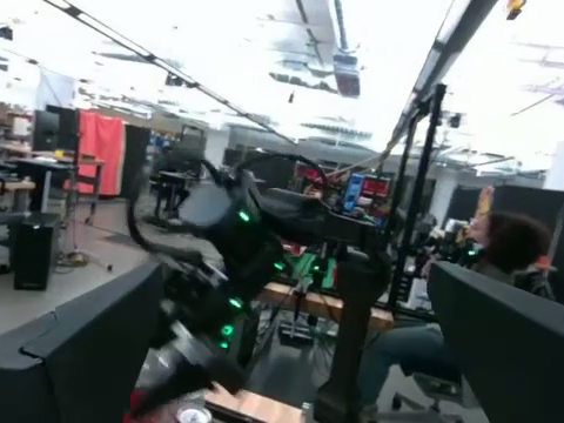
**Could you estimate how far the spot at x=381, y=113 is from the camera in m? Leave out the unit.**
5.12

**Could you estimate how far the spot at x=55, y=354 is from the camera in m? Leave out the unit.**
0.06

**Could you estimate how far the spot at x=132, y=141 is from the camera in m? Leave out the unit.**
5.34

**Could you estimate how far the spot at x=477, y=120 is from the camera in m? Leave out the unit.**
4.91

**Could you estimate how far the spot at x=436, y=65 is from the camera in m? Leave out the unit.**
2.60

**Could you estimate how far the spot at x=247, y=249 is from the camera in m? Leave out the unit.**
0.37

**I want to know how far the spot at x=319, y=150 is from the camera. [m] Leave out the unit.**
5.23

